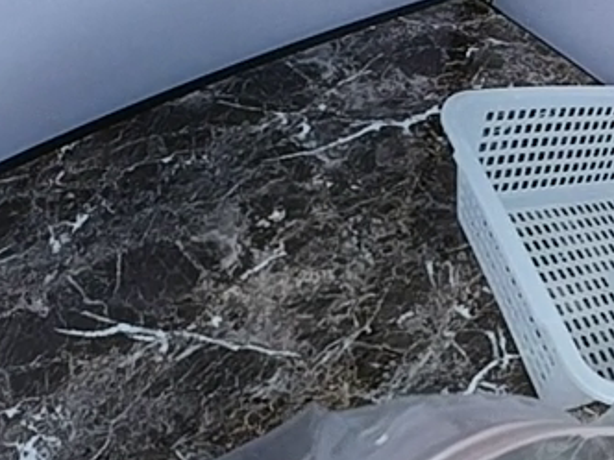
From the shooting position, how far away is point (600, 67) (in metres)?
0.77

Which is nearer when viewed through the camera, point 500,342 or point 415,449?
point 415,449

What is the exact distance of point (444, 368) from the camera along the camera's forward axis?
1.428 feet

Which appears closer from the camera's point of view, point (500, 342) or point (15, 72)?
point (500, 342)

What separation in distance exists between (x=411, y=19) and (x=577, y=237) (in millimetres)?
347

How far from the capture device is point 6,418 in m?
0.37

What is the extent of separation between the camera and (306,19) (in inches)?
26.60

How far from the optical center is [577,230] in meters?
0.53

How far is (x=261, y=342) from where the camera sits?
43.4 centimetres

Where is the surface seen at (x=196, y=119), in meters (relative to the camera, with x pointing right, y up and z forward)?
(-0.101, 0.101, 0.570)

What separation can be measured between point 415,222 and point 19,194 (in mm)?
330

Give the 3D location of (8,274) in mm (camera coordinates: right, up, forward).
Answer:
(-225, -34, 442)

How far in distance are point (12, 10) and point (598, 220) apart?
0.54 meters

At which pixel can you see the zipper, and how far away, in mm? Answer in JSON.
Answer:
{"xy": [498, 436], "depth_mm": 66}

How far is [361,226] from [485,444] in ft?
1.47

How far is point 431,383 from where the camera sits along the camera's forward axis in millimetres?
426

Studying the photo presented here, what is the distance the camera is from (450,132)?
0.44 metres

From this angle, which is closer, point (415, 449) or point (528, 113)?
point (415, 449)
